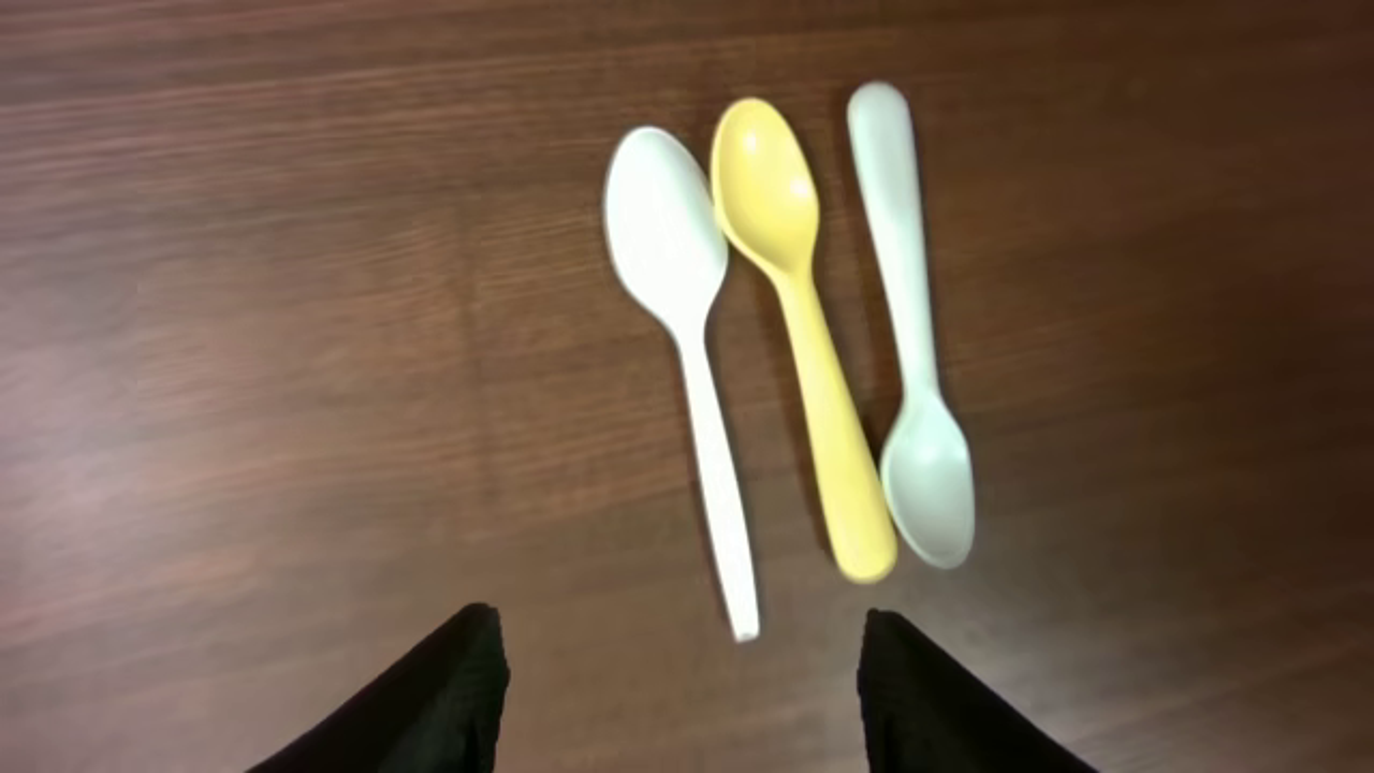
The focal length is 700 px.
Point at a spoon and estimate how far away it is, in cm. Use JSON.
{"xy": [761, 174], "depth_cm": 21.7}
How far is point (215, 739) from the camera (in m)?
0.206
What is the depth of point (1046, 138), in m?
0.245
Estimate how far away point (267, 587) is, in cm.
20.7
